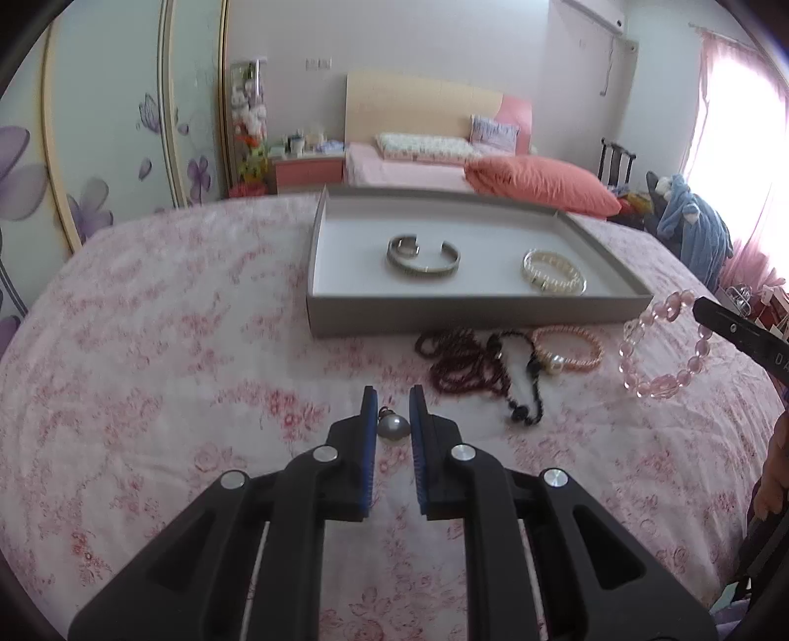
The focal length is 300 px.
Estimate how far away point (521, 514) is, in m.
0.064
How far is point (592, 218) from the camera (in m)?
0.477
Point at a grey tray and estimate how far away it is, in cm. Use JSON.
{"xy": [444, 310], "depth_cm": 19.2}
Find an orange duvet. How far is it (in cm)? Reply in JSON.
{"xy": [537, 184], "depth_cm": 108.1}
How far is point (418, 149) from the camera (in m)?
1.604
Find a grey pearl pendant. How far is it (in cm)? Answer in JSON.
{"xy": [393, 424], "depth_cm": 11.5}
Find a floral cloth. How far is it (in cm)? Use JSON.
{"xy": [173, 345], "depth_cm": 17.5}
